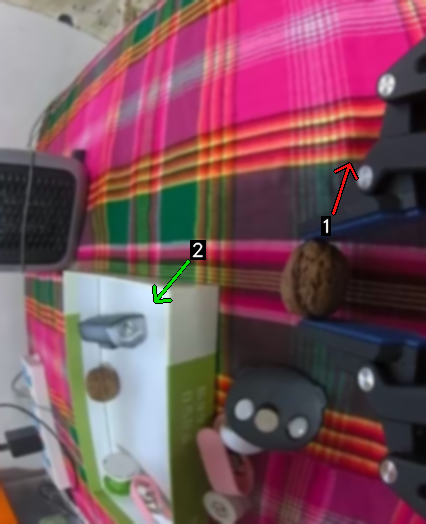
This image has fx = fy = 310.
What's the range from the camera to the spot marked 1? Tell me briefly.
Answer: 12.0 cm or so.
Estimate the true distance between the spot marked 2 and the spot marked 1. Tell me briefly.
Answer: About 14.6 cm.
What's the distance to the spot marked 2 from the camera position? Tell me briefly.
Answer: Looks like 20.5 cm.
